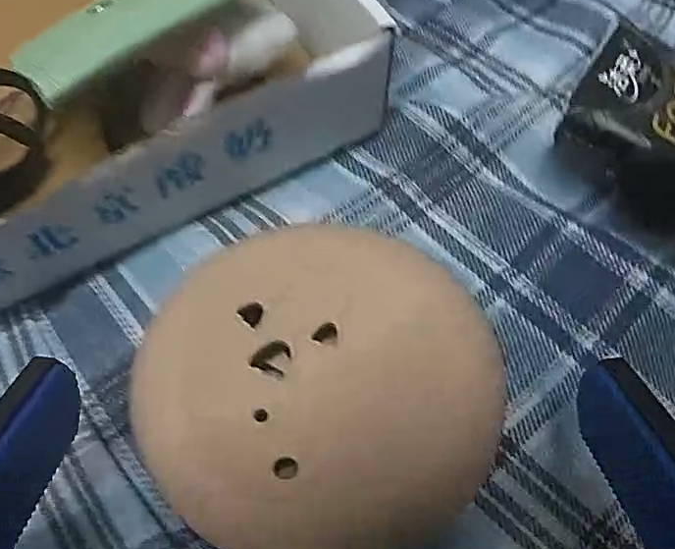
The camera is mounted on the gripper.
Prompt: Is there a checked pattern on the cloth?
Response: Yes, the cloth has a checked pattern.

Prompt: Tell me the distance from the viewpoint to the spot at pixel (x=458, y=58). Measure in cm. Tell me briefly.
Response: Roughly 20.1 cm from the viewpoint.

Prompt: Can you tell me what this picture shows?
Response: A round tan object with small cut-out holes sits on a plaid cloth between two gripper fingers, with an open box and a dark package behind it.

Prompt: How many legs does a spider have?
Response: A spider has eight legs.

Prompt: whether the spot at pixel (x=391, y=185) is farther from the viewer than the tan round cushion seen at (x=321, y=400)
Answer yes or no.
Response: Yes.

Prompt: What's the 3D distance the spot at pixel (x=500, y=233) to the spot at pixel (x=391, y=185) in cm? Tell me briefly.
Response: Close to 3.4 cm.

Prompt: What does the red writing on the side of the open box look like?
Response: The writing is blue, not red, and looks like Chinese characters.

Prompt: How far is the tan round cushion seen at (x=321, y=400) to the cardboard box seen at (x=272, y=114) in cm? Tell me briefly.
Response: About 7.1 cm, straight-line.

